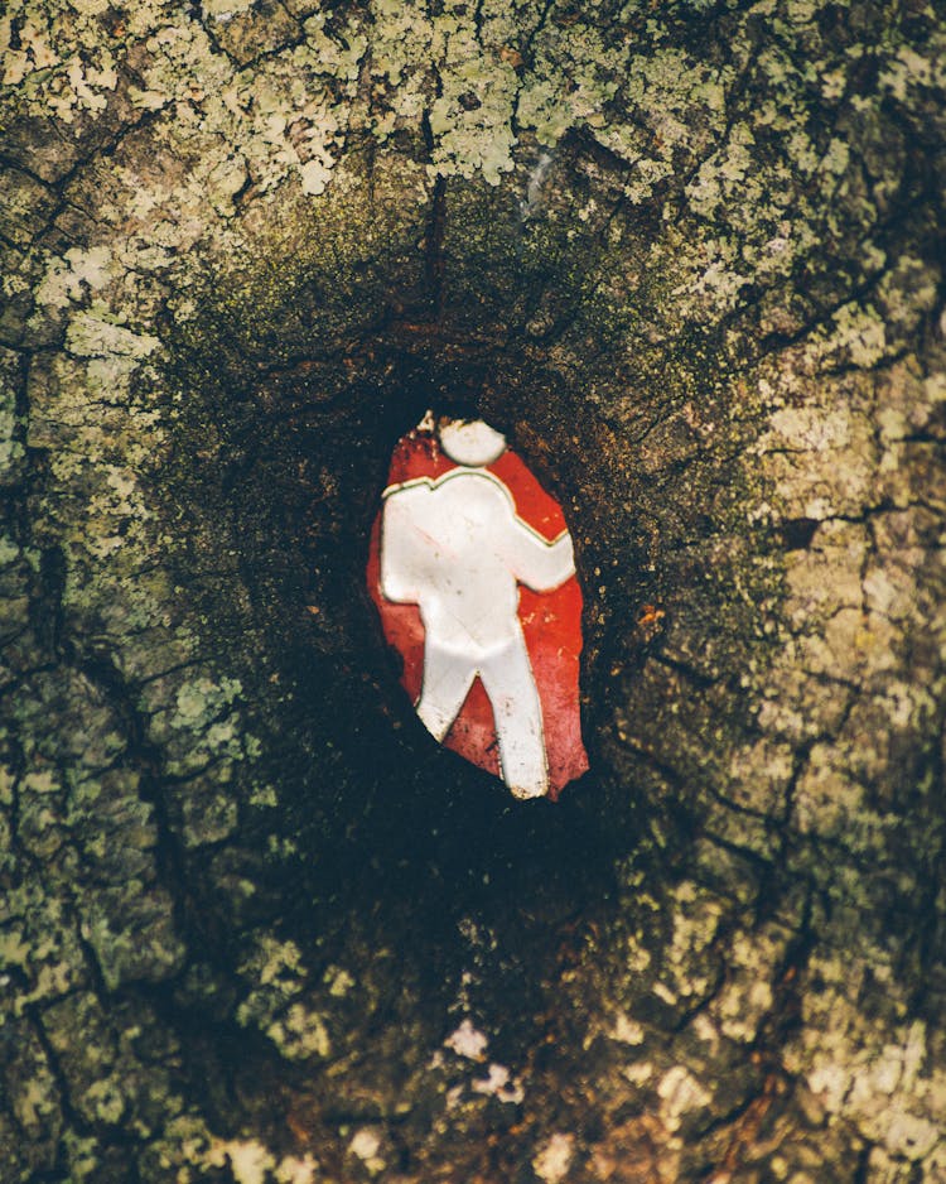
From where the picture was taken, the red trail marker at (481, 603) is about 23.7 centimetres away.
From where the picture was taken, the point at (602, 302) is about 20.6 centimetres away.
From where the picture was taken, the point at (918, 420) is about 20.2 centimetres away.
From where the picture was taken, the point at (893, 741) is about 19.9 centimetres away.
